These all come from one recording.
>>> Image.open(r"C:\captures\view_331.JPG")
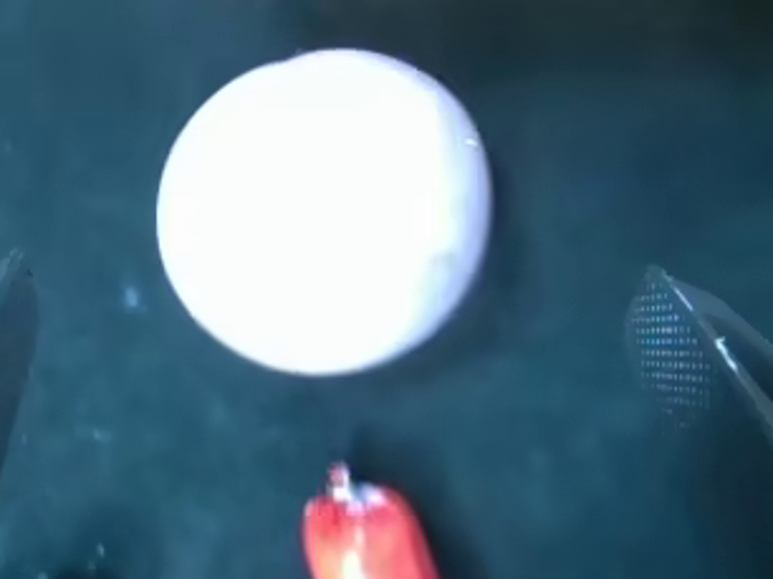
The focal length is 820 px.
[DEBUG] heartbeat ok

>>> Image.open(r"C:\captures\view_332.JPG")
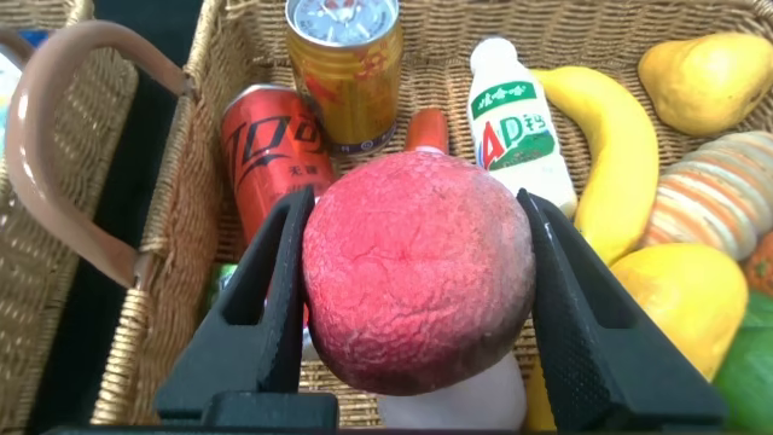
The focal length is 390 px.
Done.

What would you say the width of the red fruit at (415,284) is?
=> About 6.0 cm
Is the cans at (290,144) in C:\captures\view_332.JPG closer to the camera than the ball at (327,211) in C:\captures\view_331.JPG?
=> No
